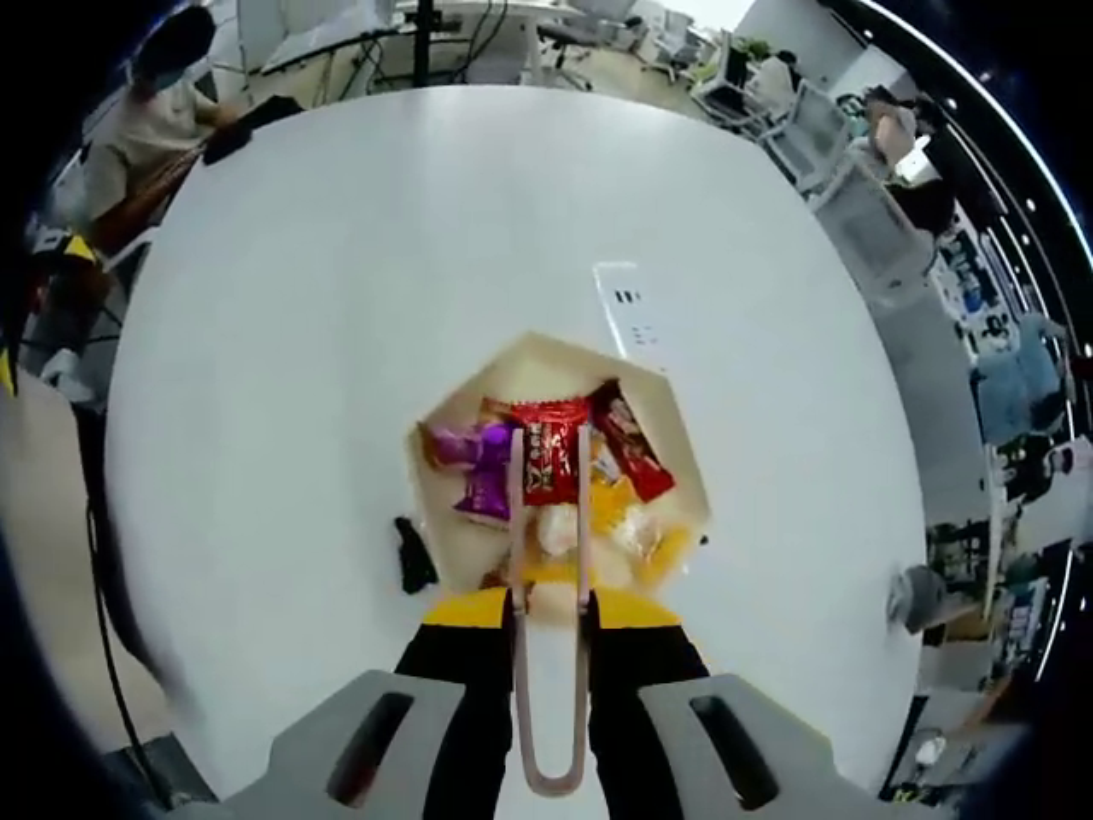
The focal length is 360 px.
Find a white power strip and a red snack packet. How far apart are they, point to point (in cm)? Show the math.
White power strip: pixel (627, 299), depth: about 32.1 cm
Red snack packet: pixel (612, 414), depth: about 26.4 cm
Difference across the image: about 11.2 cm
Depth difference = 32.1 - 26.4 = 5.7 cm
Total distance = sqrt(difference across the image^2 + depth difference^2) = sqrt(11.2^2 + 5.7^2) = 12.6 cm
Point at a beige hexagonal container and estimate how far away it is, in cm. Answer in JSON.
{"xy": [540, 368], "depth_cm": 26.6}
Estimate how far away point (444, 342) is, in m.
0.27
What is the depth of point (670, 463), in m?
0.27
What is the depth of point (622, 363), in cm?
26.5
